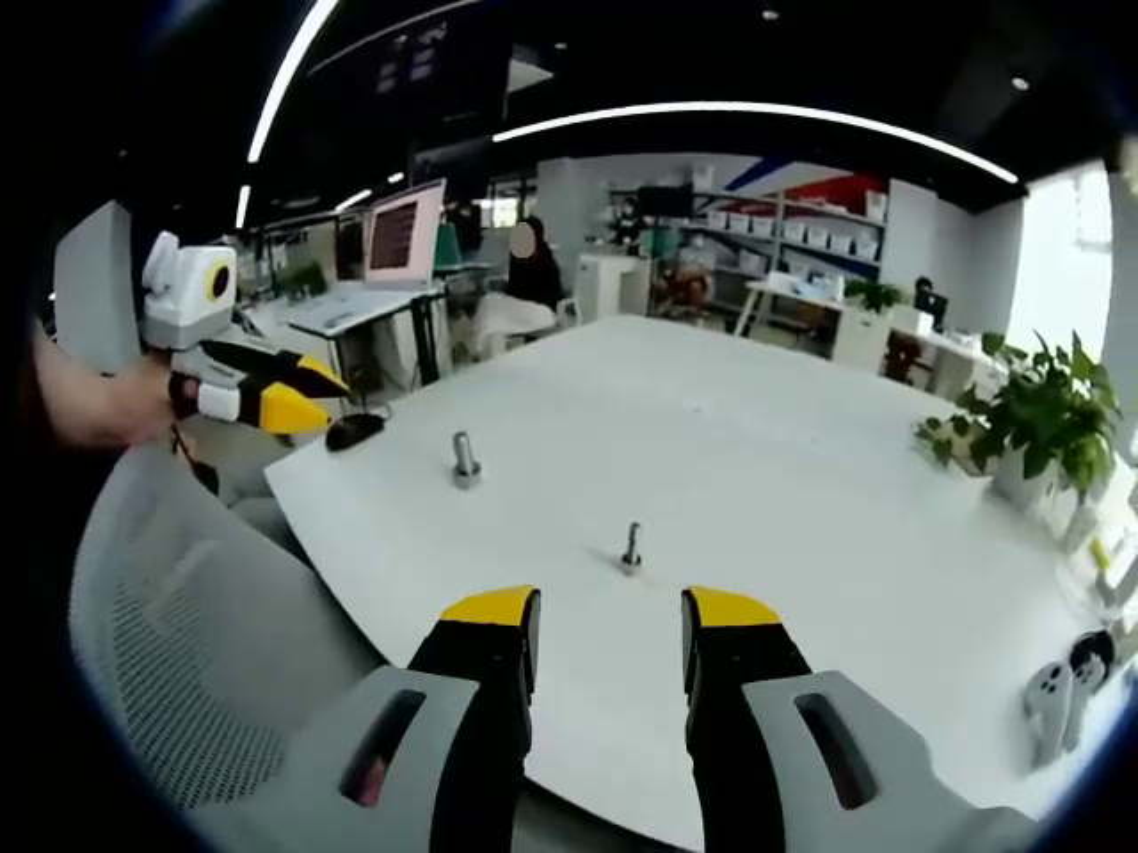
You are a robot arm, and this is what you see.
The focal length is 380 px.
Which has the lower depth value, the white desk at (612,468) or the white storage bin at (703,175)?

The white desk.

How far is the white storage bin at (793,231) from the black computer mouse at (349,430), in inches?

208.4 inches.

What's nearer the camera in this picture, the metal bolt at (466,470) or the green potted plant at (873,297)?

The metal bolt.

